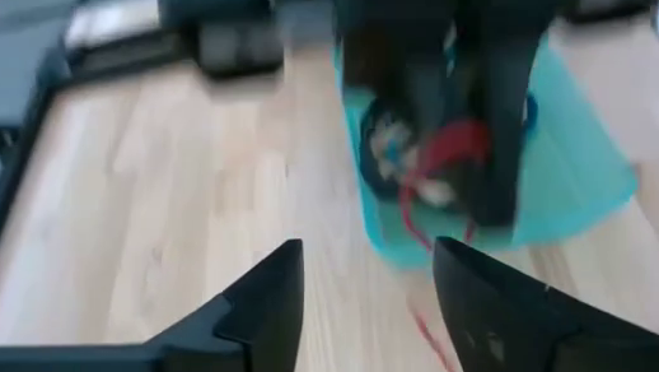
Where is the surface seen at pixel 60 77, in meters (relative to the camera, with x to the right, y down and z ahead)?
(-0.365, -0.147, 0.549)

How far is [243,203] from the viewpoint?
16.08 inches

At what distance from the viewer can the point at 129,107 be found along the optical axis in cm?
51.7

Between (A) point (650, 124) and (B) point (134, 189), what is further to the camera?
(B) point (134, 189)

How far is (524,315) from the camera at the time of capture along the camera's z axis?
2.57 inches

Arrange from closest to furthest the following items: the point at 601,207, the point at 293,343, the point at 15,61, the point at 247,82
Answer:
the point at 293,343
the point at 247,82
the point at 601,207
the point at 15,61

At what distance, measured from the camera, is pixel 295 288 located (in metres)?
0.089

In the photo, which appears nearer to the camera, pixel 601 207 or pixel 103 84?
pixel 601 207

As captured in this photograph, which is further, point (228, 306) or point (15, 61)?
point (15, 61)

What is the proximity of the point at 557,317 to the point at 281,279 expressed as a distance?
0.047 metres

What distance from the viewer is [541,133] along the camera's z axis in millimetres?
375

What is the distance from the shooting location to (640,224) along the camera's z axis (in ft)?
1.047

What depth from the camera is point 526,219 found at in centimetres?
34.1

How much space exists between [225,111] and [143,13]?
260mm

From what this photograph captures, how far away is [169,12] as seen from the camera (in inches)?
4.90

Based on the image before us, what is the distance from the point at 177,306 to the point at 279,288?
0.332 m

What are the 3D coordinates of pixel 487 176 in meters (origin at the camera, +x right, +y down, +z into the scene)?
(0.048, -0.003, 0.125)

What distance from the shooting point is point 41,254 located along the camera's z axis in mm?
431

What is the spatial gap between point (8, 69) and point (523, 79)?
2.752 meters

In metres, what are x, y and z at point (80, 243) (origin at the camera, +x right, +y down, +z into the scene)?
(-0.260, 0.060, 0.427)

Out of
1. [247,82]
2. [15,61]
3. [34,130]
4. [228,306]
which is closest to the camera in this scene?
[228,306]

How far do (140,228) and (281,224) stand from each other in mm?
153

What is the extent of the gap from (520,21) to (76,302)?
0.435 m
